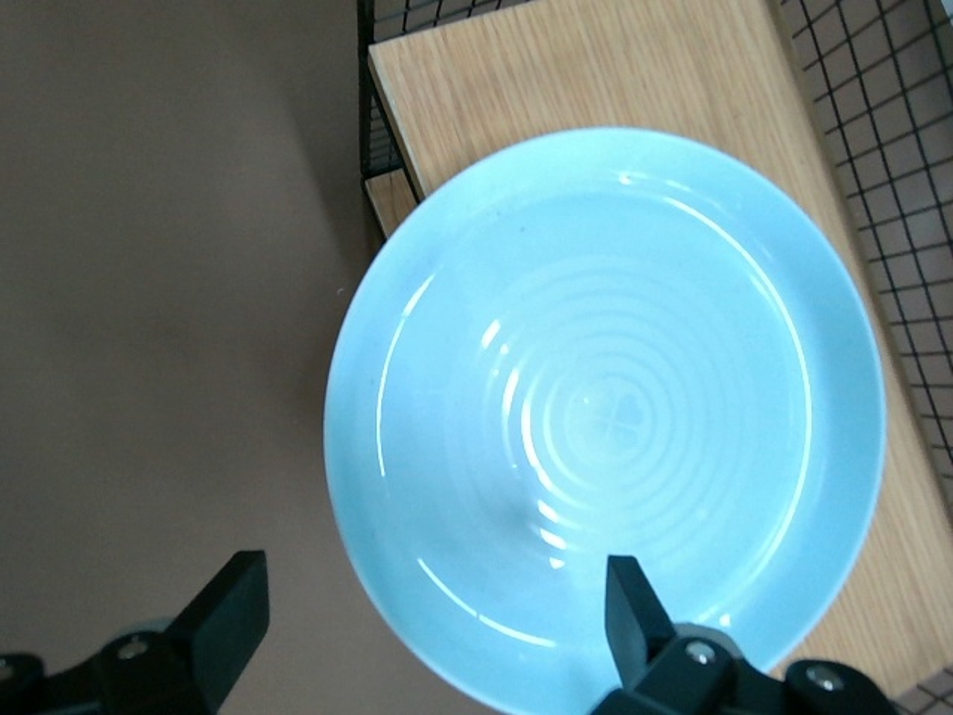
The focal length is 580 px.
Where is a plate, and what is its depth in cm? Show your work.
Pixel: (606, 350)
Edges: (328, 480), (875, 349)
Apparent size = sqrt((875 - 328)^2 + (480 - 349)^2) = 562 px
Actual size ≈ 17.1 cm
Distance from the camera = focal length * actual size / apparent size = 580 * 17.1 / 562 = 17.6 cm
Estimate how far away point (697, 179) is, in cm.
17.3
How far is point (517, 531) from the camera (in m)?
0.176
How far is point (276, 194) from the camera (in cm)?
32.9
